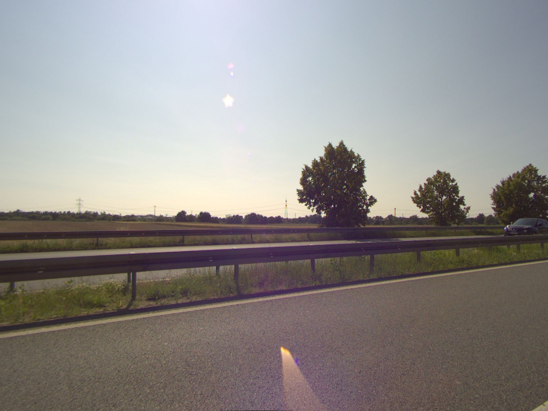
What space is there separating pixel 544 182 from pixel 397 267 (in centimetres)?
4692

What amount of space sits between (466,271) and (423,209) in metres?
29.6

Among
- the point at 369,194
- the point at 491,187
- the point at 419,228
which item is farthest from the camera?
the point at 491,187

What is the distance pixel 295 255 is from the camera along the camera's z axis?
7239 millimetres

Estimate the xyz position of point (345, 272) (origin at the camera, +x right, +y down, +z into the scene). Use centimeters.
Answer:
(165, 149, 784)

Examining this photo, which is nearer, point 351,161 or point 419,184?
point 351,161

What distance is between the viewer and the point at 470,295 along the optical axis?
620cm

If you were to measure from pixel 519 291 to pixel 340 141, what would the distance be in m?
21.7

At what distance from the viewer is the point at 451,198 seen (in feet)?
115

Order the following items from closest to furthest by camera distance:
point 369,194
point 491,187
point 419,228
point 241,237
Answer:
point 241,237
point 369,194
point 419,228
point 491,187

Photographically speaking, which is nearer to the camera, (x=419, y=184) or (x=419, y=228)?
(x=419, y=228)

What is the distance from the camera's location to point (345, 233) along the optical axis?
75.4 ft

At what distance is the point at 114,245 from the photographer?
15.1 metres

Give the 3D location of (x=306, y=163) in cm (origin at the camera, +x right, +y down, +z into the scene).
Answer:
(277, -341, 2903)

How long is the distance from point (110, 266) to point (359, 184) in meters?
22.8

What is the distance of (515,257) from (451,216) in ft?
85.8

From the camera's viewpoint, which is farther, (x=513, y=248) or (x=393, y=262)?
(x=513, y=248)

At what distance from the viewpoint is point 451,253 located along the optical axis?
10.7 meters

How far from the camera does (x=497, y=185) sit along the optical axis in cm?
4532

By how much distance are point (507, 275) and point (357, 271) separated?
3531mm

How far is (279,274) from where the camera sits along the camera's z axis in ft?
25.2

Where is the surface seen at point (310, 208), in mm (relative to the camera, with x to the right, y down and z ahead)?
(3149, 288, 29827)

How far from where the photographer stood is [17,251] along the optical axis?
12.5 meters
